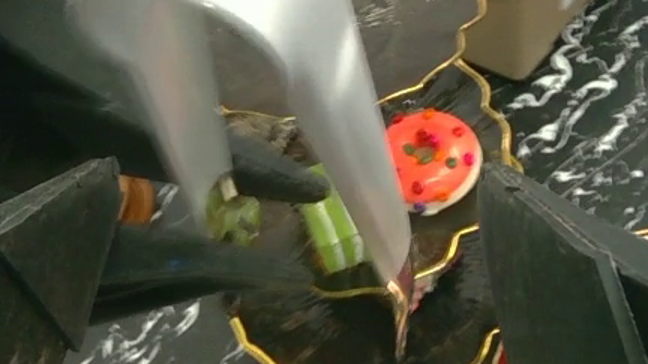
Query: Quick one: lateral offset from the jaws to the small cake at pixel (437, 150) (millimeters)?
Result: Probably 78 millimeters to the right.
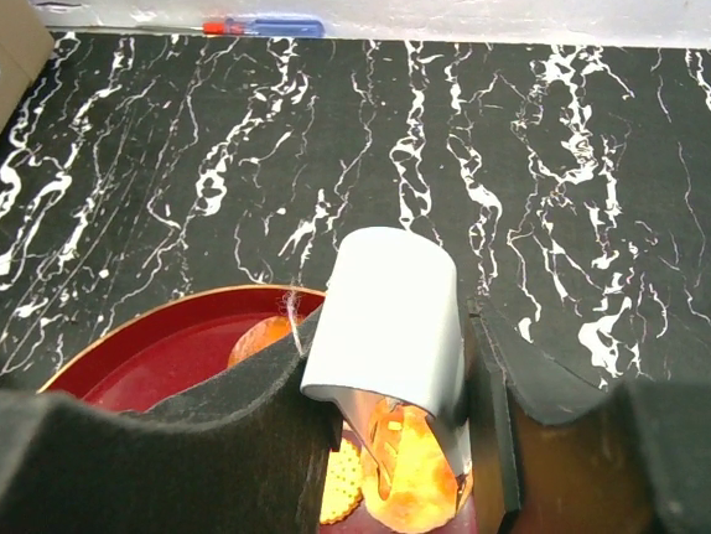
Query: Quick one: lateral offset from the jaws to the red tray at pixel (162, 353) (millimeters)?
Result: Probably 175 millimeters to the left.
